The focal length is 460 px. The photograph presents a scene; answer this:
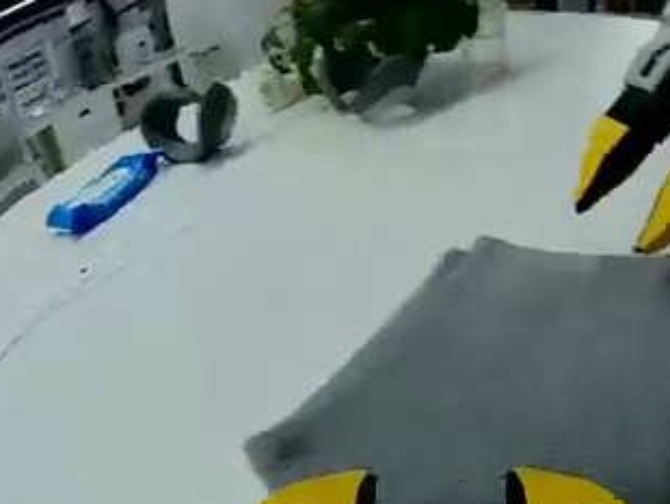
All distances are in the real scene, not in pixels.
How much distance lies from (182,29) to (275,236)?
379.6 centimetres

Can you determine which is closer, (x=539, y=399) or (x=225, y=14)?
(x=539, y=399)

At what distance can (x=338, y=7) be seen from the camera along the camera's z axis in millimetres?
604

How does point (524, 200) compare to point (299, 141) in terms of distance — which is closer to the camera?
point (524, 200)

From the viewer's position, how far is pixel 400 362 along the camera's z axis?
0.23 metres

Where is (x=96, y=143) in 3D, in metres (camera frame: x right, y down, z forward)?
(-1.460, -0.621, 2.408)

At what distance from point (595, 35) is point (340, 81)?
2.478 feet

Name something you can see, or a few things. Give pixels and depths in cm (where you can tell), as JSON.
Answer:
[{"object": "white table", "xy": [65, 388]}, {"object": "potted plant", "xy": [379, 9], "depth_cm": 59.0}, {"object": "grey towel", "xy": [508, 377]}, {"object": "grey roll", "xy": [189, 122]}, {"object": "blue packet", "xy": [104, 193], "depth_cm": 58.1}]

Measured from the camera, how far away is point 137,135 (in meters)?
0.94

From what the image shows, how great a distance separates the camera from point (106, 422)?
0.870 feet

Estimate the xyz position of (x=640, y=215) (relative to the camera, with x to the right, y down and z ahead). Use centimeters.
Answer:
(23.5, -3.1, 29.7)

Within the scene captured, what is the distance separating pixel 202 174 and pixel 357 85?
266mm

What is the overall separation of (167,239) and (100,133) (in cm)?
242.7

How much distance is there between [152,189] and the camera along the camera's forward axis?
0.60 meters

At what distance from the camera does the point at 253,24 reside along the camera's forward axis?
298.9cm

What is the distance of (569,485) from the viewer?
0.284 feet

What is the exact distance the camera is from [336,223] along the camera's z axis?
39.2 cm

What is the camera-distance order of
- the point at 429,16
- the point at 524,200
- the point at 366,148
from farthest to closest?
the point at 429,16, the point at 366,148, the point at 524,200
